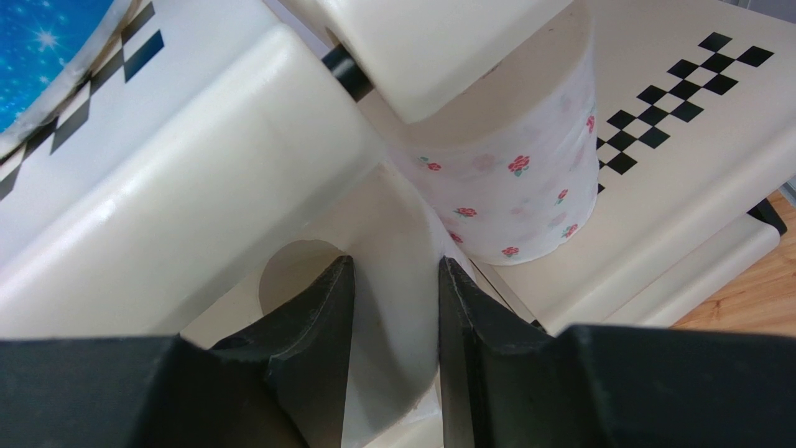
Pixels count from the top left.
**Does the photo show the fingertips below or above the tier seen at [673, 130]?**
below

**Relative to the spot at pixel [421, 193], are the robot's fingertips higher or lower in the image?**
lower

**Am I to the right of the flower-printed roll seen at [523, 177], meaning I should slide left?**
no

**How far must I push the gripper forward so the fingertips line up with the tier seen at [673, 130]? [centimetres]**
11.6

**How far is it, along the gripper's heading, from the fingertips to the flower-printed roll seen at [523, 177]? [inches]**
1.7

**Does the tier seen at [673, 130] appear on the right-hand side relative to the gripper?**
yes

